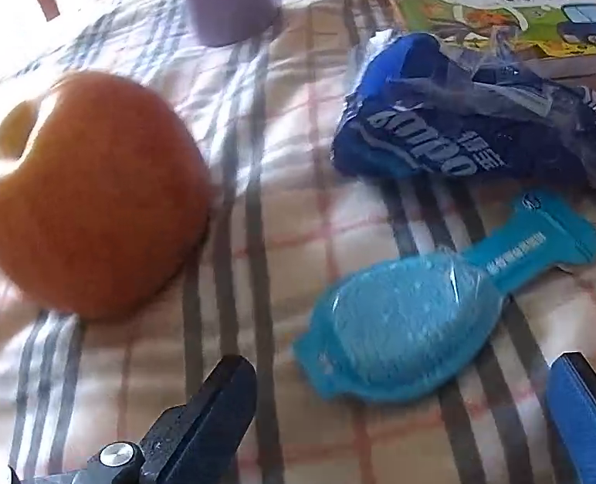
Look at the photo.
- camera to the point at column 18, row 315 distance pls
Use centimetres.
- 18.4 centimetres from the camera.
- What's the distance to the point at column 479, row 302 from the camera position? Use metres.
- The depth is 0.130 metres.
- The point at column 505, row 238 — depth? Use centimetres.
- About 14.6 centimetres from the camera.
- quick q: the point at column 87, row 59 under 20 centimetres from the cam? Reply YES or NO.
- NO.
